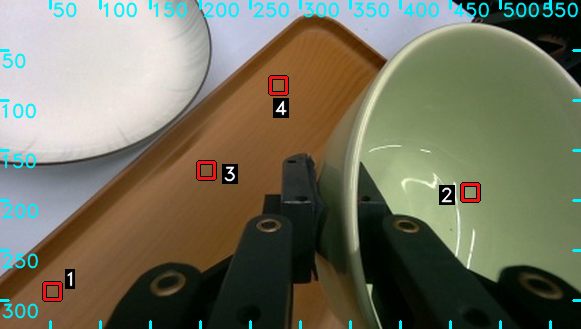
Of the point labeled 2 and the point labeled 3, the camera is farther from the point labeled 3.
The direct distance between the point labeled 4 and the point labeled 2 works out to 0.160 m.
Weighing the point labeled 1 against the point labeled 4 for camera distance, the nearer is the point labeled 1.
